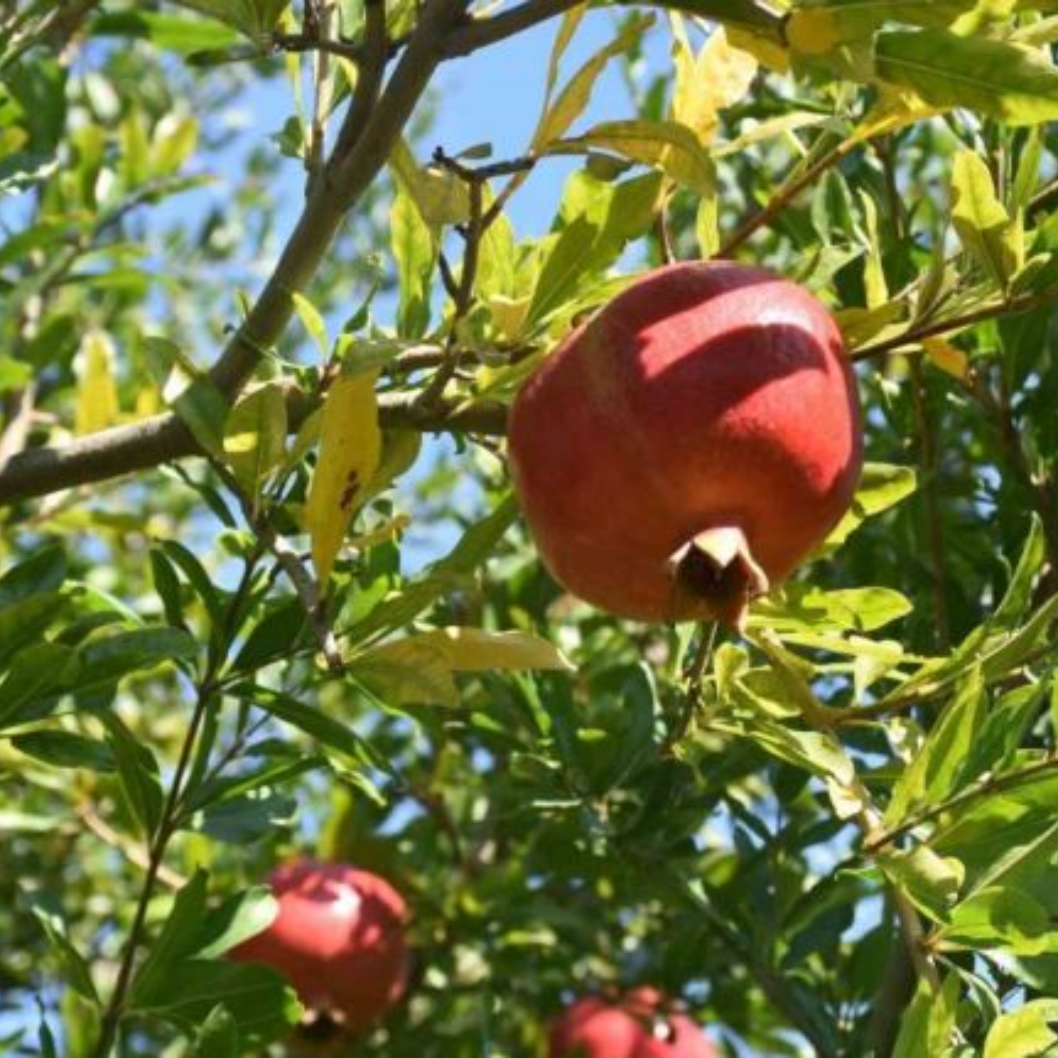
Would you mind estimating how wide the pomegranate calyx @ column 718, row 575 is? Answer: 0.9 inches
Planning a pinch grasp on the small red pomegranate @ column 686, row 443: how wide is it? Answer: 3.6 inches
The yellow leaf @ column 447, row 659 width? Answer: 0.8 inches
